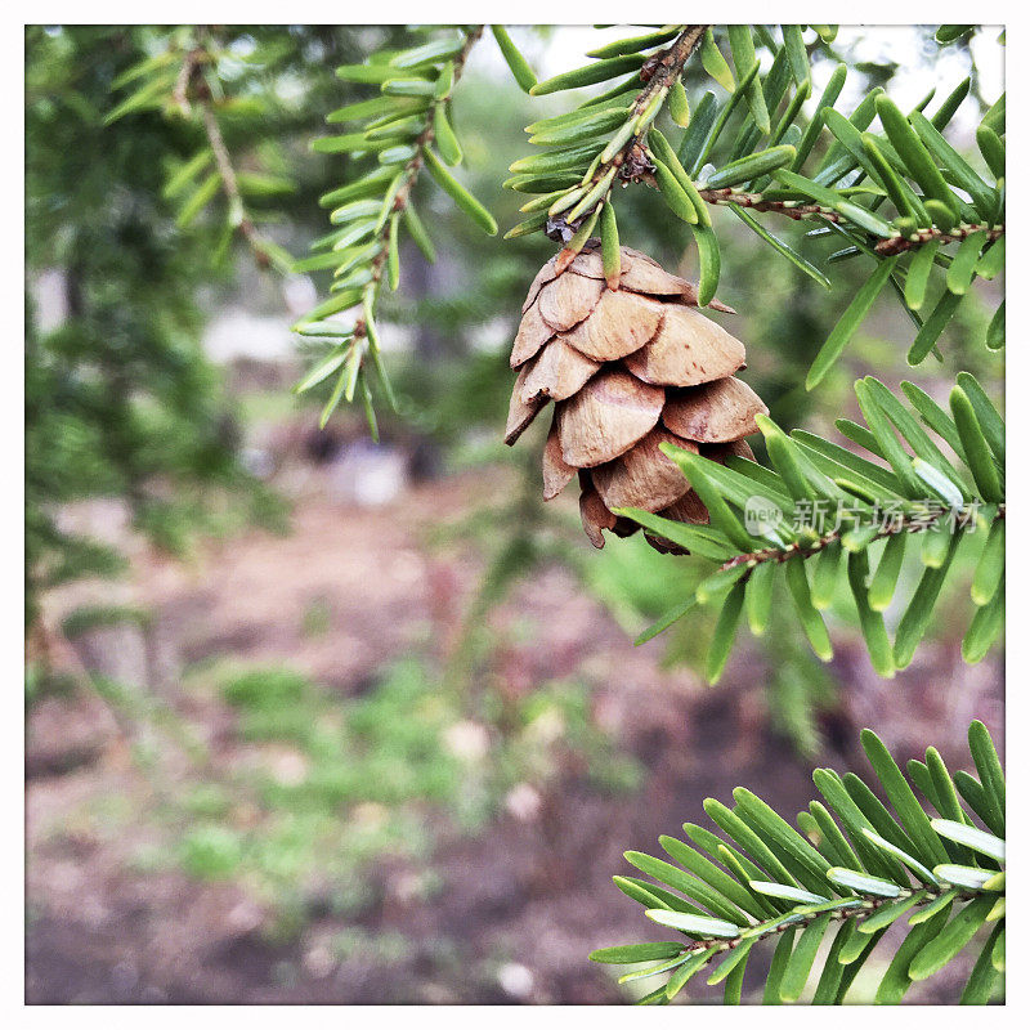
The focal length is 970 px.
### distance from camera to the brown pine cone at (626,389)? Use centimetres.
6.4 centimetres

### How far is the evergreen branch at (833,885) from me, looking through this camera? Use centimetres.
6.8 centimetres

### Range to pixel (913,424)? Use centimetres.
6.6 centimetres

